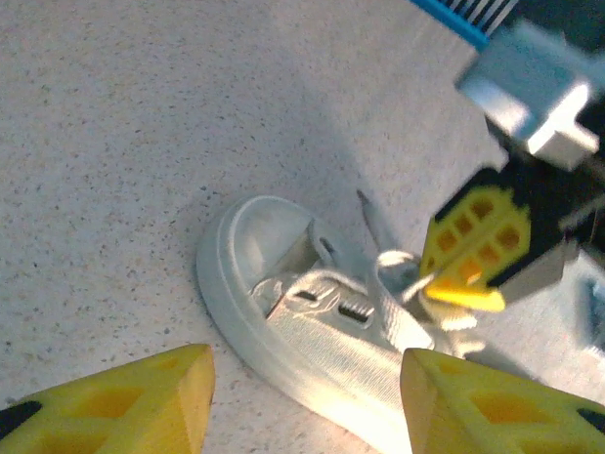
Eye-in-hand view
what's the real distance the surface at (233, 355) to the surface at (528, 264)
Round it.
17 centimeters or so.
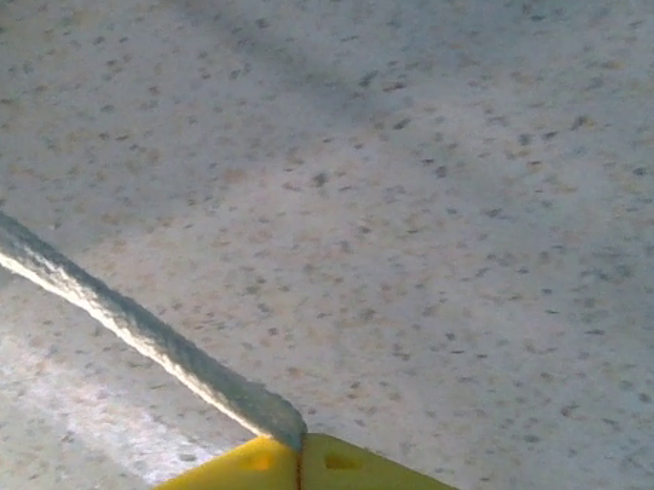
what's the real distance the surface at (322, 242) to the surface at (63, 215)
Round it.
8 centimeters or so.
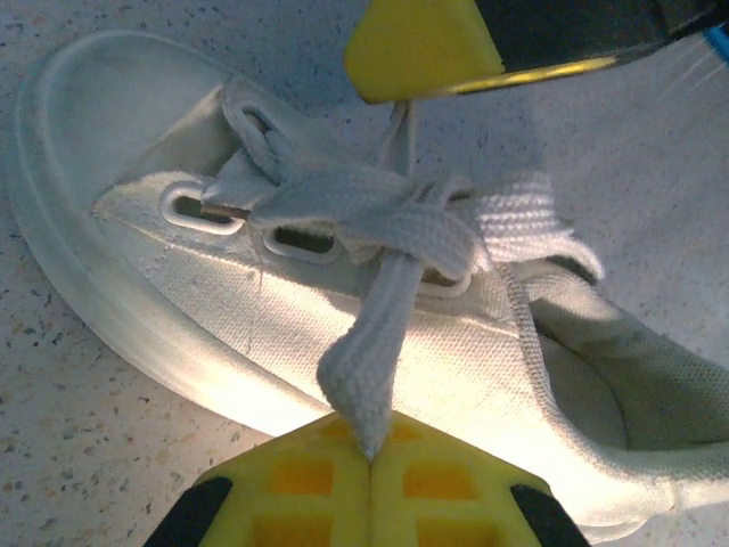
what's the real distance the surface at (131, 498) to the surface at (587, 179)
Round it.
29 centimeters or so.
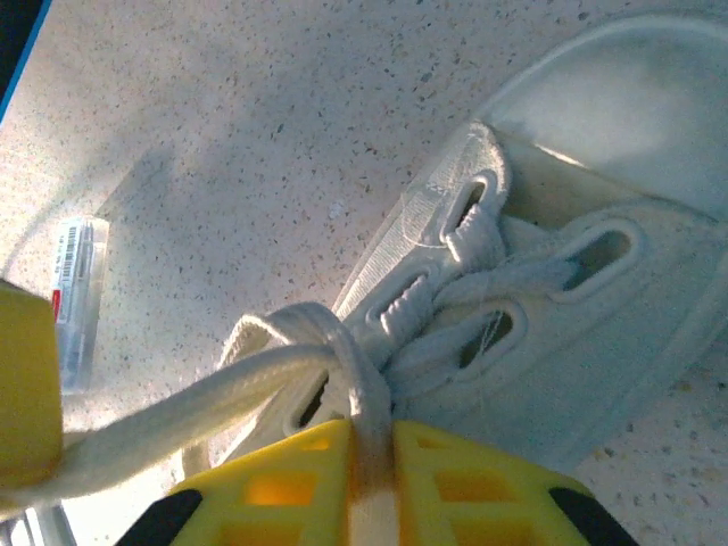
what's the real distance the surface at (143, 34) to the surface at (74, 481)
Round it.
37 centimeters or so.
